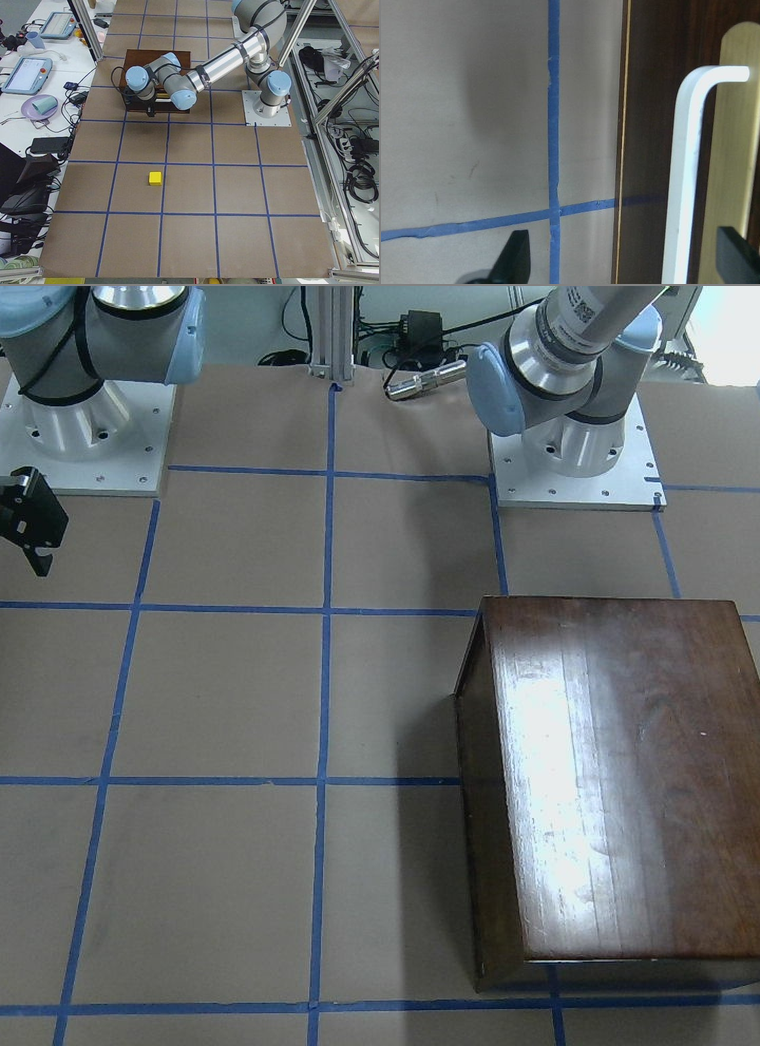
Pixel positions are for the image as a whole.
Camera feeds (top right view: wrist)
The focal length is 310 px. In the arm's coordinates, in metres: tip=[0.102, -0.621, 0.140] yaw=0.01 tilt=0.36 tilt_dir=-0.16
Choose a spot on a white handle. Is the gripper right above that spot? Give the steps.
White handle: pixel (682, 183)
Going straight down, the gripper lands at: (557, 161)
Offset right in the image ~ 0.025 m
Offset up in the image ~ 0.031 m (measured parallel to the ground, though from here the point appears below the landing spot)
Image right, in the arm's axes = (cos(yaw), sin(yaw)) = (cos(0.01), sin(0.01)) = (1.000, 0.010)
Image up, in the arm's axes = (-sin(yaw), cos(yaw)) = (-0.010, 1.000)
Move = offset right * image right + offset up * image up = 0.025 * (1.000, 0.010) + 0.031 * (-0.010, 1.000) = (0.025, 0.031) m
Goal = tip + move = (0.102, -0.621) + (0.025, 0.031) = (0.127, -0.590) m
Distance to move = sqrt(0.025**2 + 0.031**2) = 0.040 m
Lined up (within 0.02 m)? 0.040 >= 0.02, so no
